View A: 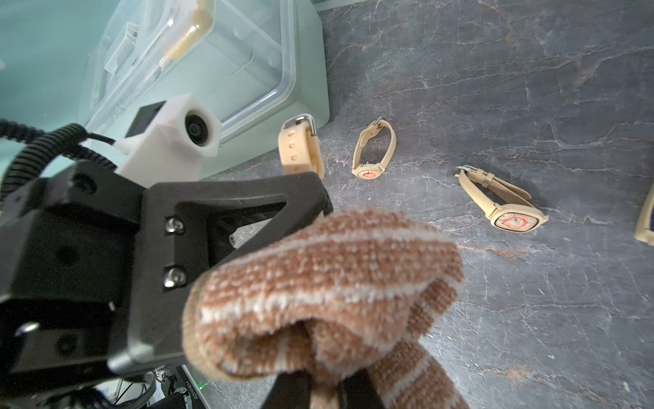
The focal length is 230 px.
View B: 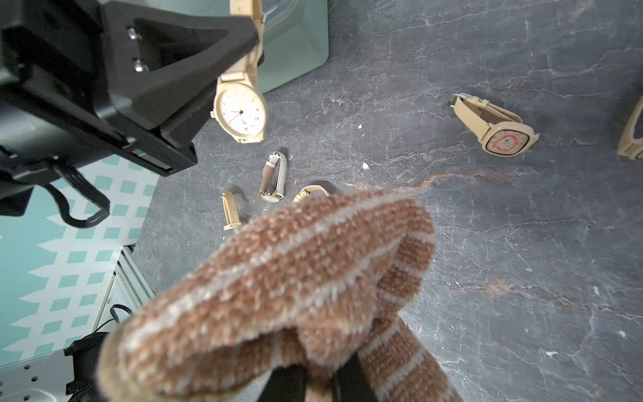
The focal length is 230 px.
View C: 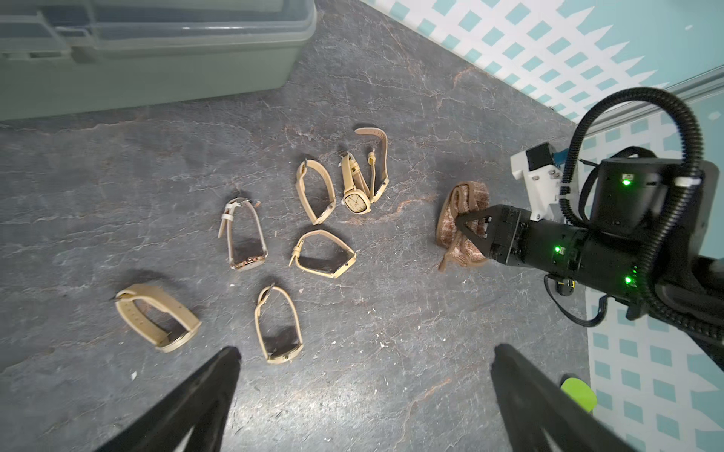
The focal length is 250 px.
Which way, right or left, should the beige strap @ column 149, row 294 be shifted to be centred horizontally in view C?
Right.
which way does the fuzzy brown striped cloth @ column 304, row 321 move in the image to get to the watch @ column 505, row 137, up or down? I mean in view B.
Up.
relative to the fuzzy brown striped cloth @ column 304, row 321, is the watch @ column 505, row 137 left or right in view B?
Right.
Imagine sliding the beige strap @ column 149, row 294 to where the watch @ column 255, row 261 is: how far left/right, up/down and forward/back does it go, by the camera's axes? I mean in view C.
Right by 8.0 cm; up by 2.2 cm; forward by 4.0 cm.
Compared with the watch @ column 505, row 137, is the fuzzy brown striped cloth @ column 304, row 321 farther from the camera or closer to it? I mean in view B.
Closer.
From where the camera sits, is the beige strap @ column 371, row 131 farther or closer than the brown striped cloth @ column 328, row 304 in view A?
Farther.
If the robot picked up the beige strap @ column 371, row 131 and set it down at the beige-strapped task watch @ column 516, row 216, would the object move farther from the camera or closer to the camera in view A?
Closer.
